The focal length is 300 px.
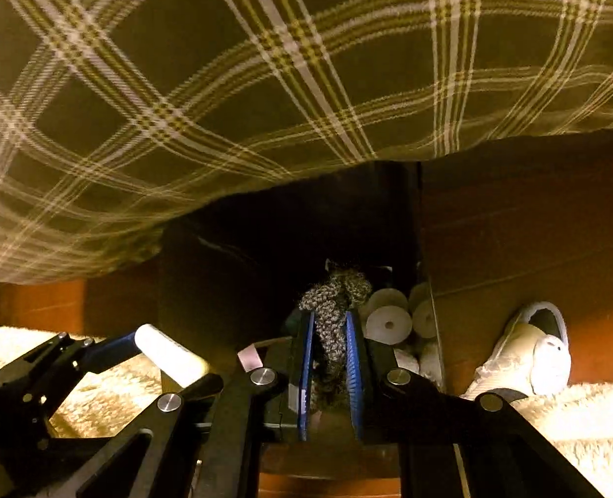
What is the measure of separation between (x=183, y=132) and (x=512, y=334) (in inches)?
13.57

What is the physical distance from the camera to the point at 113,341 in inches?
6.04

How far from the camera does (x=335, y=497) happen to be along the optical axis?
314 millimetres

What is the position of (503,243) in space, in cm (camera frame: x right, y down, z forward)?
(23.6, -0.6, 30.8)

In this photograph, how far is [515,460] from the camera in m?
0.041

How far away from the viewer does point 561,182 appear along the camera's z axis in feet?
0.957

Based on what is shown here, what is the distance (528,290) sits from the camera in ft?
0.932

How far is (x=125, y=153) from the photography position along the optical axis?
0.263ft

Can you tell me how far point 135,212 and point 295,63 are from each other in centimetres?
10.9

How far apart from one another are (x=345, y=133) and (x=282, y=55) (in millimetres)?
42

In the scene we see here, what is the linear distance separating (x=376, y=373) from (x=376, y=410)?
14mm

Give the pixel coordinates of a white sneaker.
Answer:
(533, 355)

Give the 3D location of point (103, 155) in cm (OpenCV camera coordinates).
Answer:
(-6.5, -2.9, 7.7)

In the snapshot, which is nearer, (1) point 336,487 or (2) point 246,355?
(2) point 246,355

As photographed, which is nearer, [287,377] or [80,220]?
[287,377]

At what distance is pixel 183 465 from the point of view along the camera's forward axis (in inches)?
2.07

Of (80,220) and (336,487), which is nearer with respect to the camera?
(80,220)

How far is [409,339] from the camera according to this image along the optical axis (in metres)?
0.291
